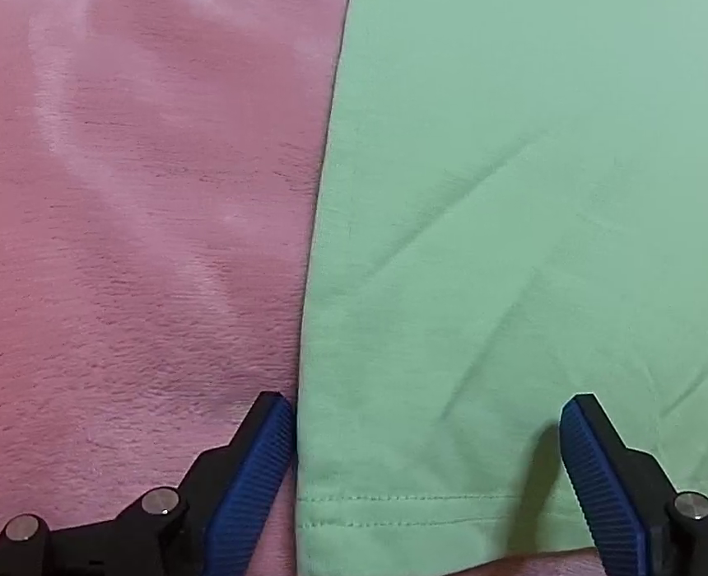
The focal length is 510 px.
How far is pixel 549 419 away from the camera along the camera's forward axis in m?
0.120

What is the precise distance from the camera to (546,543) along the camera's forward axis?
112 mm

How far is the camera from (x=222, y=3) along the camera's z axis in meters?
0.162

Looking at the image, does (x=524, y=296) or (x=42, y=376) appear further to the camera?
(x=524, y=296)

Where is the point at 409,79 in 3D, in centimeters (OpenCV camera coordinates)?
(1.7, -7.0, 16.0)

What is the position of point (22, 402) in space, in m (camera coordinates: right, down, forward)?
(-0.079, 0.027, 0.099)

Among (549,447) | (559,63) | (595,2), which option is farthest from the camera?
(595,2)

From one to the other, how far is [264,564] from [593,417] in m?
0.079

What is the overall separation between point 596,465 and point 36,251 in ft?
0.458

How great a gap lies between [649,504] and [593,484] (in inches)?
0.71

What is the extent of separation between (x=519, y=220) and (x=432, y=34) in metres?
0.085

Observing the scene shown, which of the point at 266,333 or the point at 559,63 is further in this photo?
the point at 559,63

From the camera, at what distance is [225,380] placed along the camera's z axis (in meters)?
0.113

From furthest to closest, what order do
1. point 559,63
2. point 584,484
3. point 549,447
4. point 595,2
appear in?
point 595,2 → point 559,63 → point 549,447 → point 584,484

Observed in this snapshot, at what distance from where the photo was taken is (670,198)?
0.166 meters

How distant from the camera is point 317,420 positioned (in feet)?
0.360

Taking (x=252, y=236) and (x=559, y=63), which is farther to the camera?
(x=559, y=63)

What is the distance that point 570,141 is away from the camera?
16.5cm

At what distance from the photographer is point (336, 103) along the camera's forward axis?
150mm

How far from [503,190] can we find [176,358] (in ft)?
0.342

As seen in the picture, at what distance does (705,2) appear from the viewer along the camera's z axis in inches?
11.17

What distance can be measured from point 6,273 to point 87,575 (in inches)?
3.23

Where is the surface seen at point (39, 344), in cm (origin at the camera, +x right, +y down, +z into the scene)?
(-7.7, 1.4, 10.5)
